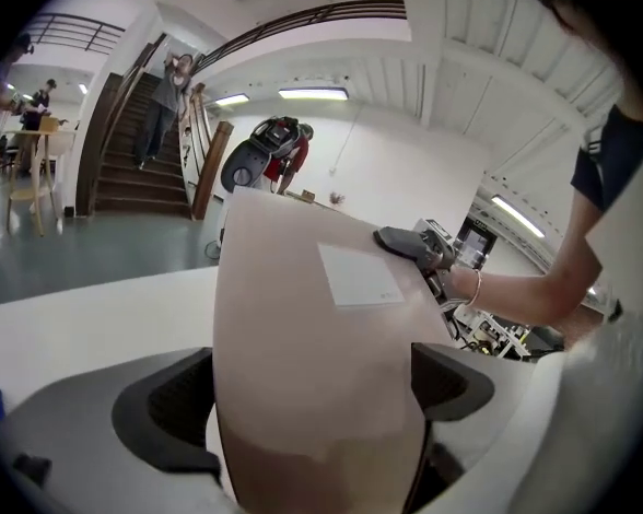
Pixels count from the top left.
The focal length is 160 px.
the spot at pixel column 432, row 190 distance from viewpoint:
184.7 cm
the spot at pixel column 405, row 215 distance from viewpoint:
202.7 cm
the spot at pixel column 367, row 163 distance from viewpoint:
216.6 cm
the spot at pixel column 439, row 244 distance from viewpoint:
21.5 cm
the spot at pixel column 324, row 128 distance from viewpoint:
238.5 cm
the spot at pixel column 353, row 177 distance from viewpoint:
226.9 cm
